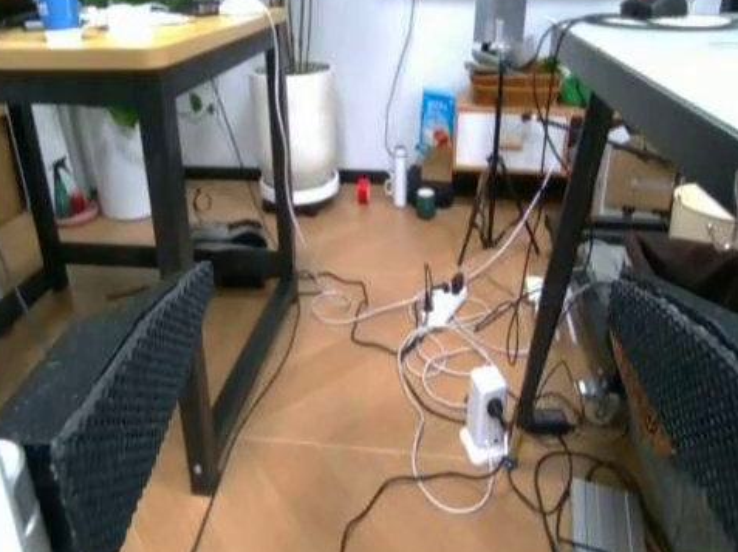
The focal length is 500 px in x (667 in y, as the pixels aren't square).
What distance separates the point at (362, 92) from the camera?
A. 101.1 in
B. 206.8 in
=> A
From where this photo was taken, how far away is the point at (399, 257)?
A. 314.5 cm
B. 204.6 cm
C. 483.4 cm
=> B
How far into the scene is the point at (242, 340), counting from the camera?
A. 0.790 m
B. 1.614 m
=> B
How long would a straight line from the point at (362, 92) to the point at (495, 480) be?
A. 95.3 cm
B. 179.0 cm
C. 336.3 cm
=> B
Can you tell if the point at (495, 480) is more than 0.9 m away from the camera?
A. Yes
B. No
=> A
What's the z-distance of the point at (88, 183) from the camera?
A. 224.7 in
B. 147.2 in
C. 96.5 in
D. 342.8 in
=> C
